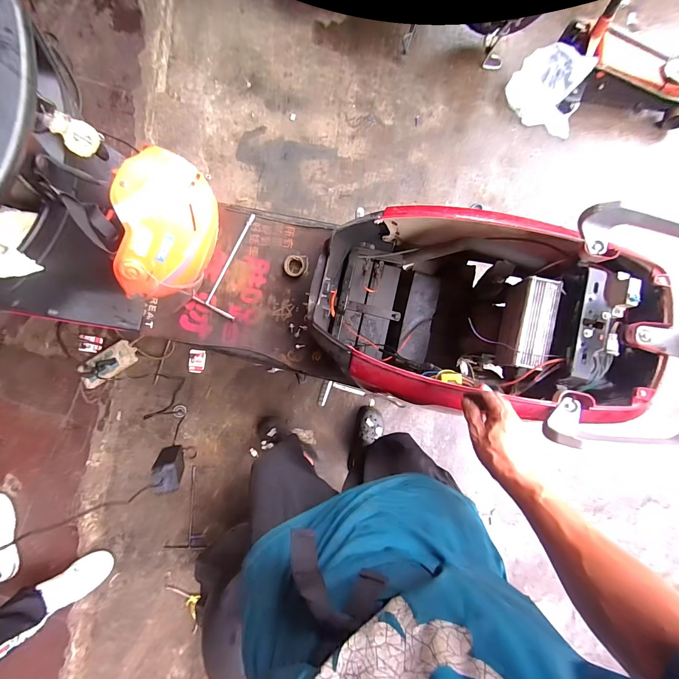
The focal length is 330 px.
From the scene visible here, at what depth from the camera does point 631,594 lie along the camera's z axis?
294 millimetres

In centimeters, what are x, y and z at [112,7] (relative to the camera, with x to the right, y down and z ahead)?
(-87.0, -126.9, 125.7)

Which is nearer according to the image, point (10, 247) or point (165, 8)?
point (10, 247)

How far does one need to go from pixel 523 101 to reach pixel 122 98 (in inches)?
61.20

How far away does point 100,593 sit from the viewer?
1100 millimetres

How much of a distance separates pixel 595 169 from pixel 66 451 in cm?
227.6

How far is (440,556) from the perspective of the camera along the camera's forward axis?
38.6 centimetres

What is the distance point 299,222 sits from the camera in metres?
0.870

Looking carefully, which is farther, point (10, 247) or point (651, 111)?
point (651, 111)

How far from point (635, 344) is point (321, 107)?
4.310 feet

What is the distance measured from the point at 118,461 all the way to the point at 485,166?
1.784m

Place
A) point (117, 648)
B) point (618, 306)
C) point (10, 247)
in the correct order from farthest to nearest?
1. point (117, 648)
2. point (618, 306)
3. point (10, 247)

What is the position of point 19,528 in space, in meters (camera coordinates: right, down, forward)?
(-1.101, 0.651, 1.133)

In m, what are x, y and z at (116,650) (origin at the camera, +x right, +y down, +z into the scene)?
(-0.749, 1.044, 1.103)

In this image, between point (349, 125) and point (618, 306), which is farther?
point (349, 125)

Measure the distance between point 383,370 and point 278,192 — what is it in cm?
97.6

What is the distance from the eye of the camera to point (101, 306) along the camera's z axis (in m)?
0.746

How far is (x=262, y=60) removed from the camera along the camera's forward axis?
4.325 feet

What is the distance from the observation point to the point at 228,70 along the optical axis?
1314 mm

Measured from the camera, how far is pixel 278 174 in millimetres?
1288

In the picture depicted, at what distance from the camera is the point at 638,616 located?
0.283 m

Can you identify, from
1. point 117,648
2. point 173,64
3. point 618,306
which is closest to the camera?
point 618,306

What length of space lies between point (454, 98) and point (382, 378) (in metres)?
1.363
